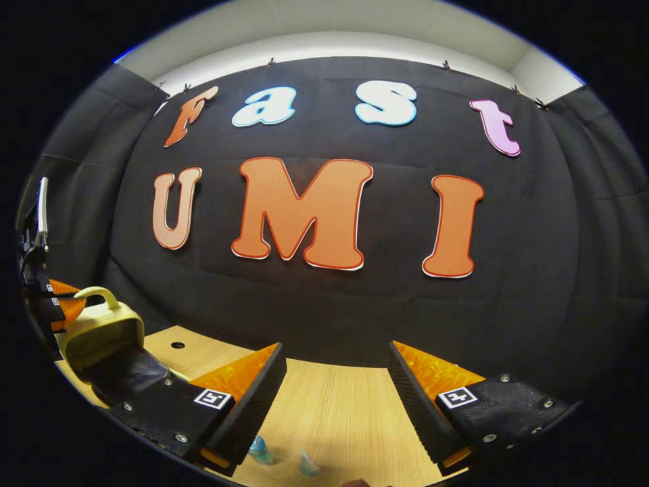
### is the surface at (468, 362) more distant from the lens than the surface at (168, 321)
nope

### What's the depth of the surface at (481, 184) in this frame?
46.8 centimetres

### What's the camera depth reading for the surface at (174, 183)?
62.9 centimetres

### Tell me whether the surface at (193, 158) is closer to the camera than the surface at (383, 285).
nope

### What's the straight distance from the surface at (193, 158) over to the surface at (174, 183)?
12.7 centimetres

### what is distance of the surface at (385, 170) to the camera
50.6 centimetres

